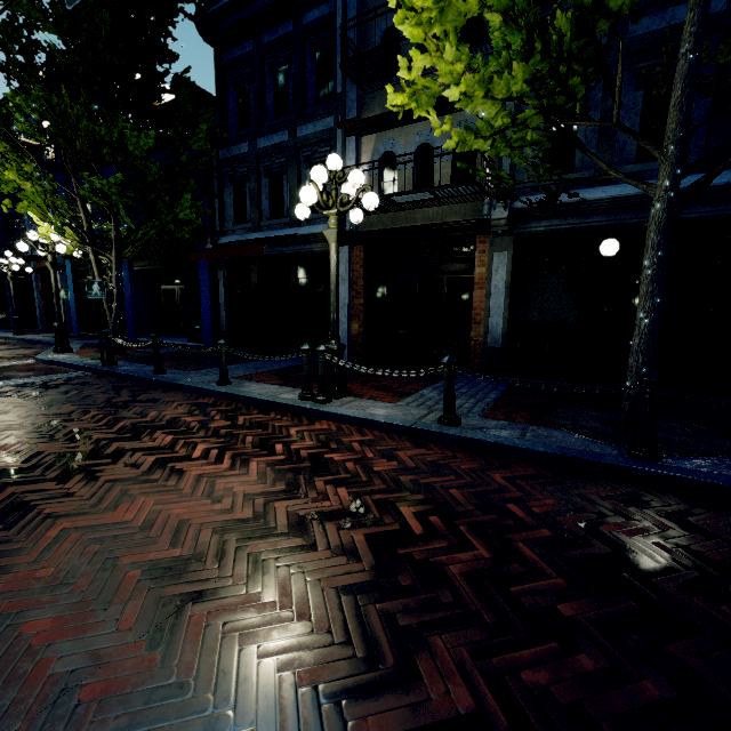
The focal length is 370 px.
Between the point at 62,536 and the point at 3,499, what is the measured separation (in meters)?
0.98

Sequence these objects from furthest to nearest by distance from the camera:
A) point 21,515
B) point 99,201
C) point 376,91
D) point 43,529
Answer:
point 376,91, point 99,201, point 21,515, point 43,529

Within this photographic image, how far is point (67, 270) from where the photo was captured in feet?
57.7

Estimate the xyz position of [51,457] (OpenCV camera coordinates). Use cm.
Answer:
(-328, 96, 383)

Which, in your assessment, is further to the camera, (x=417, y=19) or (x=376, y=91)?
(x=376, y=91)

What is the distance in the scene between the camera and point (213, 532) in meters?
2.59

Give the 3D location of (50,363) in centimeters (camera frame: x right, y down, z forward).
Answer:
(-813, -4, 945)

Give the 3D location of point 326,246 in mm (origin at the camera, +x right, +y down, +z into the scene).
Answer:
(-1111, -3365, 10305)

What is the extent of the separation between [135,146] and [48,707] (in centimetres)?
1023

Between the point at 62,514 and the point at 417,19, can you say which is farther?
the point at 417,19

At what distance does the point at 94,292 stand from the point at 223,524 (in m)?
8.04

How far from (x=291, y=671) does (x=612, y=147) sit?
890cm

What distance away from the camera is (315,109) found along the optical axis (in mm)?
10453

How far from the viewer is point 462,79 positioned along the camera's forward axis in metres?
3.75

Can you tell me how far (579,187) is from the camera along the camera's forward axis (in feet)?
23.8

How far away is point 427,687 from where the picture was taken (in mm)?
1552

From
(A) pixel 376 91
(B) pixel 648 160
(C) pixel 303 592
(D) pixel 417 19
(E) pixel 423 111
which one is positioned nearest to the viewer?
(C) pixel 303 592

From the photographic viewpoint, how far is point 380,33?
9023 mm

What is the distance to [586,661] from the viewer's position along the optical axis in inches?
65.8

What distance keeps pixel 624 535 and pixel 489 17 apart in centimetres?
486

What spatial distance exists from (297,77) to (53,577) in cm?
1266

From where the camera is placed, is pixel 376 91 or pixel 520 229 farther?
pixel 376 91

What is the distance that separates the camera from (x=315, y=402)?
5.53 meters
